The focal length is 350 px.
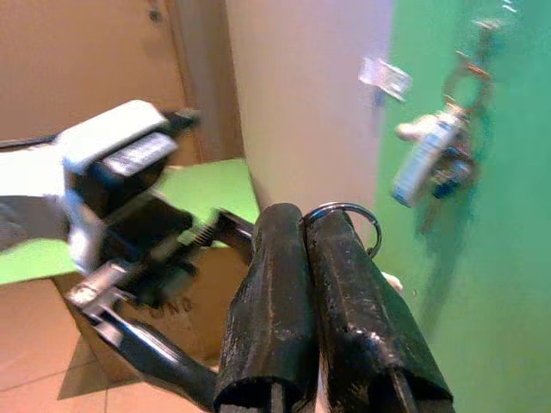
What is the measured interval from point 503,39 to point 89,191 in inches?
9.00

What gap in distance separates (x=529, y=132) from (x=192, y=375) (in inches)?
8.17

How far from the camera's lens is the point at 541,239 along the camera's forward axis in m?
0.191

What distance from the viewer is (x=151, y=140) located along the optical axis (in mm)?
152

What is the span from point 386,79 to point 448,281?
0.596 feet

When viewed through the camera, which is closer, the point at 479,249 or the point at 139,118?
the point at 139,118

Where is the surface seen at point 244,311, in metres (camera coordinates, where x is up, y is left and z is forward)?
(-0.020, 0.006, 0.062)

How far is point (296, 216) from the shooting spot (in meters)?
0.090

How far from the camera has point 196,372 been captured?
0.126m

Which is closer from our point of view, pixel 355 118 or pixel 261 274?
pixel 261 274

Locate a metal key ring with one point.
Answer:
(357, 211)

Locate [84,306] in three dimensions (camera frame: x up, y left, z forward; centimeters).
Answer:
(-4.7, 8.4, 15.1)

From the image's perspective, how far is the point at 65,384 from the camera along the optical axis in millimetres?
1013

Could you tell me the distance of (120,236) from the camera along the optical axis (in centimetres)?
16.5

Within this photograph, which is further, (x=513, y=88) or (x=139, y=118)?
(x=513, y=88)

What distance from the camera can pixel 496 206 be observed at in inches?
8.51

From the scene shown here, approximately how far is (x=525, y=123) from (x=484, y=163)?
0.119 ft

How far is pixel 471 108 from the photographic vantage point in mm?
215
